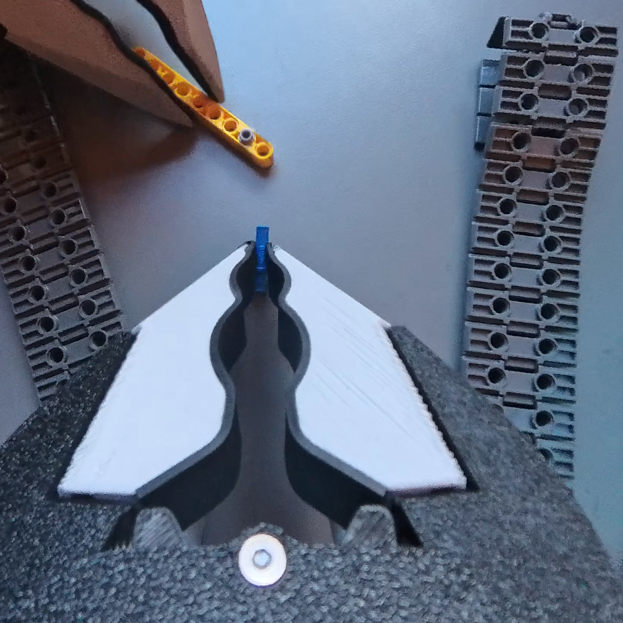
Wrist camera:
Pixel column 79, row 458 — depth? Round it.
6 cm
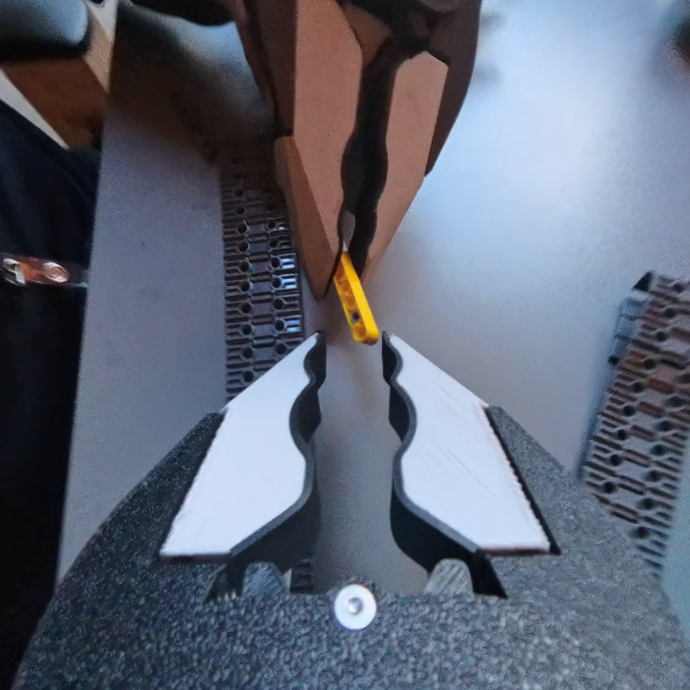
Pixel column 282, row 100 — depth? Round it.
13 cm
